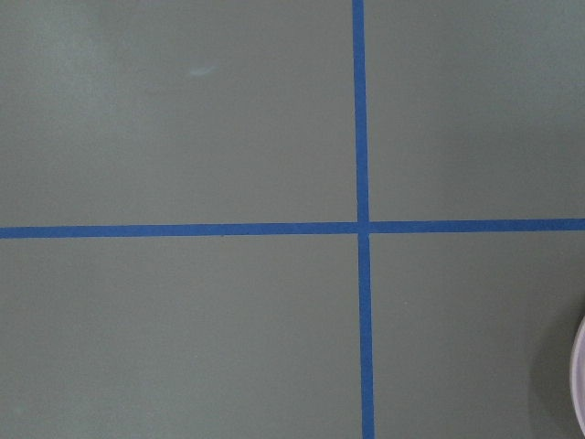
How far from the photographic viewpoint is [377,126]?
37.4cm

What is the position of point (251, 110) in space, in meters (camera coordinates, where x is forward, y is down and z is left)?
(0.382, -0.100, 0.037)

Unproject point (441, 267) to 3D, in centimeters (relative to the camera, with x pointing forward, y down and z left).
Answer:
(36.3, 4.0, -12.7)

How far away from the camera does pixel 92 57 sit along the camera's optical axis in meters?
0.394

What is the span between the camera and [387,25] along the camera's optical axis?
1.240ft

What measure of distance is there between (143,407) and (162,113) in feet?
0.862

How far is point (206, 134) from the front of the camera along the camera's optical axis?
1.257 ft

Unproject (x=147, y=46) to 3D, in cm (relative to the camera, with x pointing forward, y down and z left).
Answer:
(39.1, -16.2, 13.4)

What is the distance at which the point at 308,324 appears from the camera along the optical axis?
1.207 ft

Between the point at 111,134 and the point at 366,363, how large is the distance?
1.006ft

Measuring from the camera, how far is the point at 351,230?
1.214 ft

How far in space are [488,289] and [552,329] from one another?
62mm

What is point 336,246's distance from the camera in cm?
37.0

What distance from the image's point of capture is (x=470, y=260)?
0.362 meters

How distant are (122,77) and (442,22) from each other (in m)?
0.293

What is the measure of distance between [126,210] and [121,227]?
16mm

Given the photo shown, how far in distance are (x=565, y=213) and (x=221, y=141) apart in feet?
0.995

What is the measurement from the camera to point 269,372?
14.49 inches
